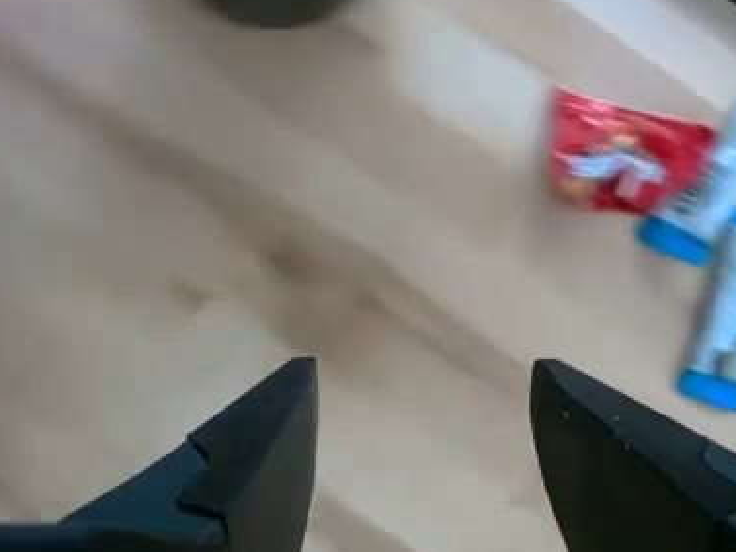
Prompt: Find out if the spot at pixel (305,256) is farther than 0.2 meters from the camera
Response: Yes

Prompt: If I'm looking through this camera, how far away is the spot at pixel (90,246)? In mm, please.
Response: 297

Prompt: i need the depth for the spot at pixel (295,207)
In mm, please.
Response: 302

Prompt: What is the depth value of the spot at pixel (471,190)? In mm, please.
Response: 306

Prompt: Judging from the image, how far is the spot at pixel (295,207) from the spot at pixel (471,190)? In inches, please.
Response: 3.3

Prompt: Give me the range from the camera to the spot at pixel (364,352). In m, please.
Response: 0.296

